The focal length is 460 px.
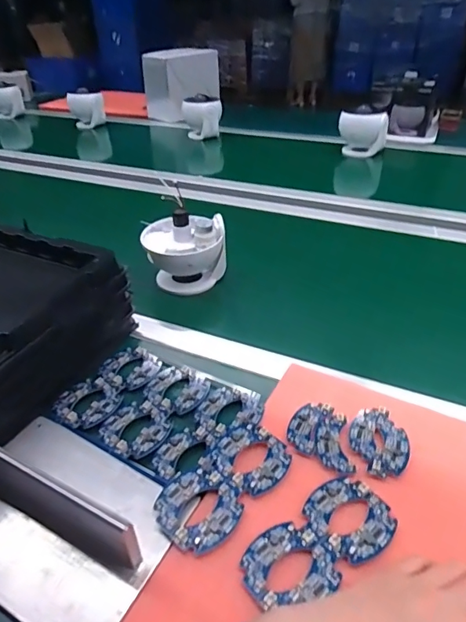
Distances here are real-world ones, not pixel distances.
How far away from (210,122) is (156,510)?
45.41 inches

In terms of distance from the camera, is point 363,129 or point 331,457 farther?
point 363,129

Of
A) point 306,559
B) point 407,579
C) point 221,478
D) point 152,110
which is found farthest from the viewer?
point 152,110

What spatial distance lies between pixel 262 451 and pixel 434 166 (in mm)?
1036

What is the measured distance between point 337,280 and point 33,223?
712mm

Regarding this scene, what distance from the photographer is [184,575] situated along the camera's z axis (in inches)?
13.37

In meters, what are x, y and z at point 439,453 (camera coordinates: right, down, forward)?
(0.186, 0.128, 0.415)

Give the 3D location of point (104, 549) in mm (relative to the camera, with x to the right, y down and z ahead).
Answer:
(-100, 185, 356)

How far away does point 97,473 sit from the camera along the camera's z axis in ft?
1.360

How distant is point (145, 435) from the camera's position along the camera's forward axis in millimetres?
446

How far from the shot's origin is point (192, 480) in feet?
1.291

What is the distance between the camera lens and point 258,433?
17.05 inches

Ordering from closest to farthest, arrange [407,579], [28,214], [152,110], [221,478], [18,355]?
[407,579] → [221,478] → [18,355] → [28,214] → [152,110]

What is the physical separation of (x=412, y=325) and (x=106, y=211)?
0.845 m

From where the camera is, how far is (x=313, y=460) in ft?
1.358

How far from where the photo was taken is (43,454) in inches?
16.95

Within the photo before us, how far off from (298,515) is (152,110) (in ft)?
4.719

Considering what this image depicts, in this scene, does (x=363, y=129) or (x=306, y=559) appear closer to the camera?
(x=306, y=559)

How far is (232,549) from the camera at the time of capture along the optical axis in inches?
13.86

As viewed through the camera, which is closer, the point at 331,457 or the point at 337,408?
the point at 331,457

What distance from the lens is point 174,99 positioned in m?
1.465

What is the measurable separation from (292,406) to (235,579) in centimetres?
17.3

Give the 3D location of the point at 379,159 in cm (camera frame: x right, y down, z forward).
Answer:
(38.2, -39.6, 120.2)
